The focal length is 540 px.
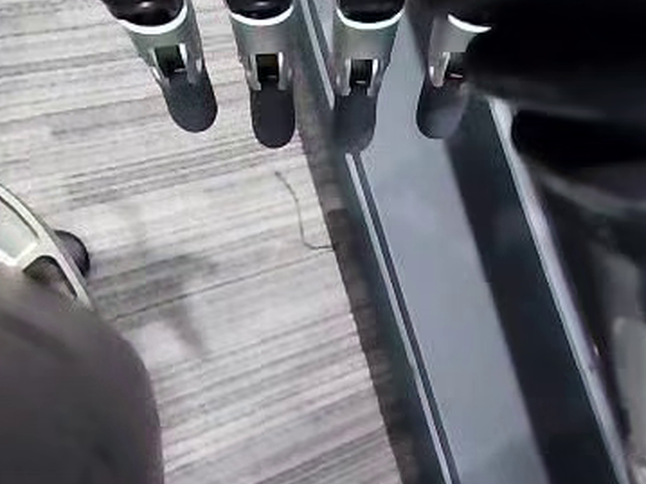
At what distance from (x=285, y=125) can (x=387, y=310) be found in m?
0.396

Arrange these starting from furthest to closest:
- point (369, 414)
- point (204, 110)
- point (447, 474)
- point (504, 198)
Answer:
point (369, 414)
point (504, 198)
point (447, 474)
point (204, 110)

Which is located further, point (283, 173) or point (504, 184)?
point (283, 173)

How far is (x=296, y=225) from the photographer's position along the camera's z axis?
63.6 cm

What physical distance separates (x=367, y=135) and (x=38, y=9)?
0.535 metres

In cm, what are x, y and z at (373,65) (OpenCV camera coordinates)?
(1.4, -4.7, 14.8)

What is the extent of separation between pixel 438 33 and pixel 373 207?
1.324 ft

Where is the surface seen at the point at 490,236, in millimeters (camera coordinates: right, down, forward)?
(171, -5, 552)

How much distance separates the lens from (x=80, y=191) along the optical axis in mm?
566

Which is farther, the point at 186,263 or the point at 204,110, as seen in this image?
the point at 186,263

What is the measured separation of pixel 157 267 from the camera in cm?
58.2

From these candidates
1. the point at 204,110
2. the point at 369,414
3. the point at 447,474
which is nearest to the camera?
the point at 204,110

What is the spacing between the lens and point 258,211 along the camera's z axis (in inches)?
24.54

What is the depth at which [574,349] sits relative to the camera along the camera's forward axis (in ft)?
1.862

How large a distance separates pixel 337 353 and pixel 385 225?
0.187 metres

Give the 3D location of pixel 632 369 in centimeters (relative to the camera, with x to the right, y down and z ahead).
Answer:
(4.9, 2.0, 8.4)

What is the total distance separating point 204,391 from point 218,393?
15 millimetres

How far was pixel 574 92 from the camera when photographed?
0.203ft

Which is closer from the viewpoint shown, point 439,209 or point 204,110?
point 204,110

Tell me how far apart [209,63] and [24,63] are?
0.598ft

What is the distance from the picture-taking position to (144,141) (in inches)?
23.27

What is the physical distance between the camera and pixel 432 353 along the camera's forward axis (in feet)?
1.699

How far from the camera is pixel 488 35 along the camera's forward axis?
0.071 meters
